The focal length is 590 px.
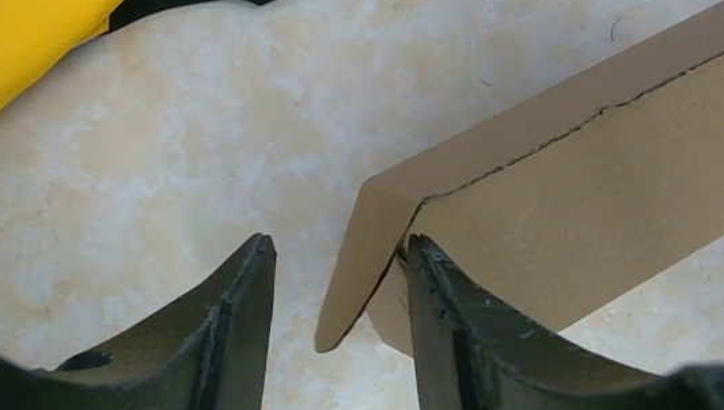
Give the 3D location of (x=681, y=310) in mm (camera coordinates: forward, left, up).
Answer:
(376, -199, -65)

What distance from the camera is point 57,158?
36.8 cm

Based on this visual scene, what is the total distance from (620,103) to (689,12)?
0.990ft

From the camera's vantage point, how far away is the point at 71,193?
0.364 meters

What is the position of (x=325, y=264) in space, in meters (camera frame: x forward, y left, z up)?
(0.367, 0.023, -0.036)

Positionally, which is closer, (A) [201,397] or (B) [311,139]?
(A) [201,397]

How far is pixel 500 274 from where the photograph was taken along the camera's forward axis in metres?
0.181

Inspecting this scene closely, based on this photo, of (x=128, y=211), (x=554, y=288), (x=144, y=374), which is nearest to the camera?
(x=144, y=374)

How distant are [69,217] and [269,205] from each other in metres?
0.125

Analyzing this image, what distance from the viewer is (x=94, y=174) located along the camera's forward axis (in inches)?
14.46

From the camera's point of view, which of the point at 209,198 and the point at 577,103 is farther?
the point at 209,198

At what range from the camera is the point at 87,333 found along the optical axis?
0.348 m

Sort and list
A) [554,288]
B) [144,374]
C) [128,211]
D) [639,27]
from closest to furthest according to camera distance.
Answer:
[144,374] < [554,288] < [128,211] < [639,27]

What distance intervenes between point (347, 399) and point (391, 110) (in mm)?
184

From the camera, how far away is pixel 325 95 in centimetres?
38.9

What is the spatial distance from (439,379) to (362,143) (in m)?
0.291

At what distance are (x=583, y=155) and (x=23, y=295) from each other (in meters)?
0.328

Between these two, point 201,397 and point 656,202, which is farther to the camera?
point 656,202

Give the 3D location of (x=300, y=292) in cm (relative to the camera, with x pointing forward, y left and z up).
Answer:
(36.2, 3.8, -5.3)

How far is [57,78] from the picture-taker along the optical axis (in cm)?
37.9

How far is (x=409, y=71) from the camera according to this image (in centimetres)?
39.7

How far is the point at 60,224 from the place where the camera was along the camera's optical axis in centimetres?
35.9

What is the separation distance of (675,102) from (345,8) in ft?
0.863
